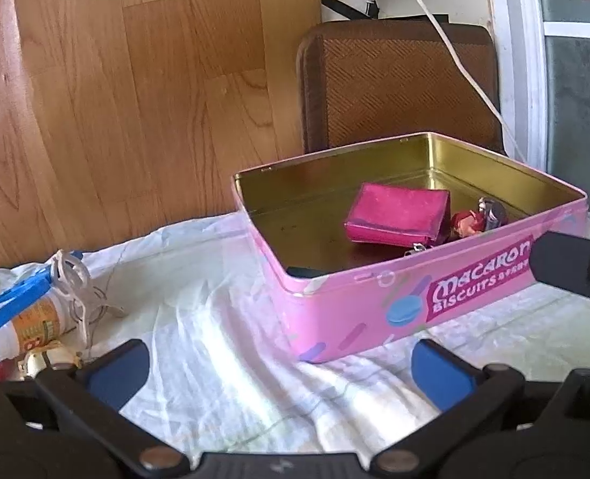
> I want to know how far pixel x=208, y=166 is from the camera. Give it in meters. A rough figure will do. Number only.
0.55
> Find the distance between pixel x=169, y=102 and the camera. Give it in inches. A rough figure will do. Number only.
19
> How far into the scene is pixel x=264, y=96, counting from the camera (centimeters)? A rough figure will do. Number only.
53
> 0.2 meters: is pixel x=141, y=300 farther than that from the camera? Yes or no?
Yes
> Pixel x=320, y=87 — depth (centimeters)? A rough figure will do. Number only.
53
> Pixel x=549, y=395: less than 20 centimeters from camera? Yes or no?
Yes
